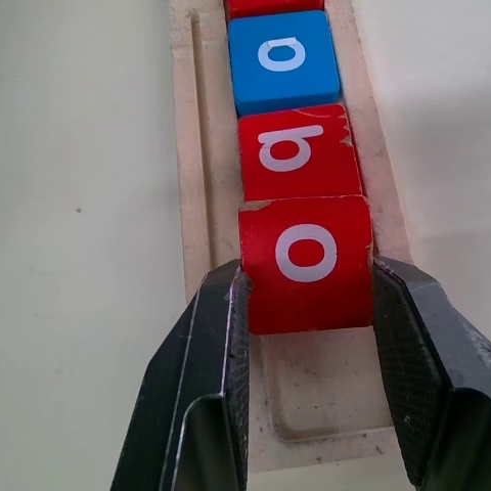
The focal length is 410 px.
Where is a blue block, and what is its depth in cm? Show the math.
Pixel: (282, 60)
Edges: (231, 68), (333, 54)
Span in pixels = √((333 - 231)² + (68 - 54)²) = 103 px
Actual span ≈ 3.1 cm
Depth = focal length × actual span / span in pixels = 410 × 3.1 / 103 = 12.3 cm
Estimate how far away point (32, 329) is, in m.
0.111
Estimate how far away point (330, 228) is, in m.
0.094
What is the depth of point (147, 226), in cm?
11.7
